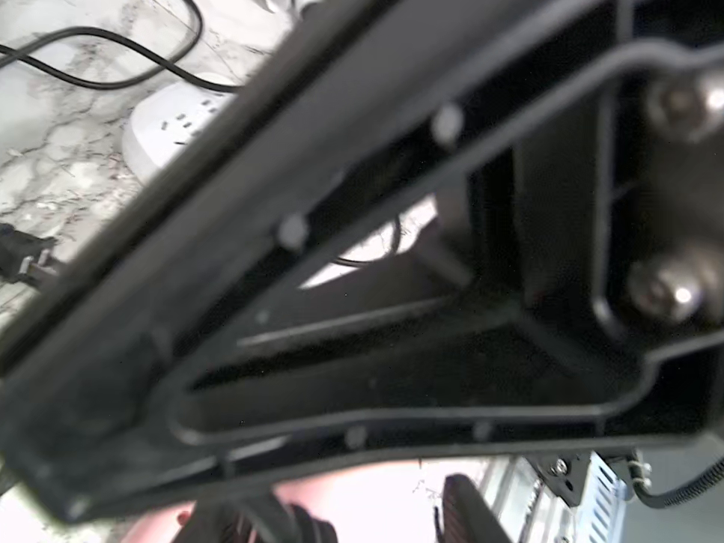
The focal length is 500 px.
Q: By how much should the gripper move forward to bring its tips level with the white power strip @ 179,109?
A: around 10.0 inches
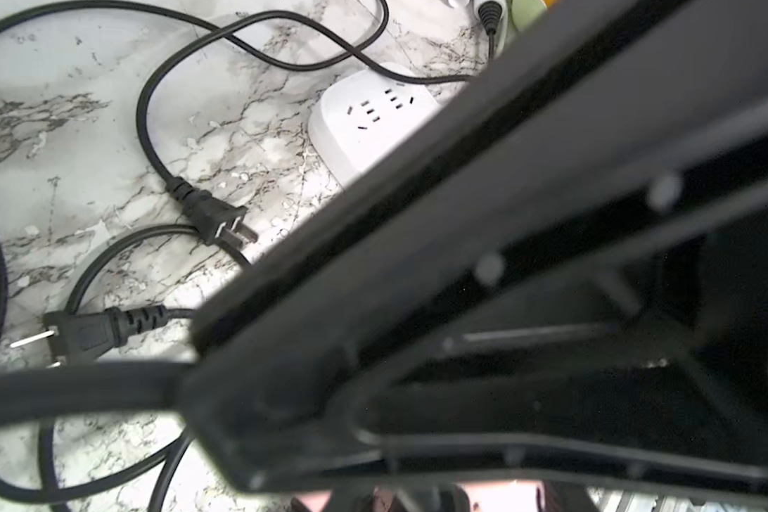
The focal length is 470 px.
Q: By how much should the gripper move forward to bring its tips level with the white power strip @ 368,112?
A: around 10.0 inches
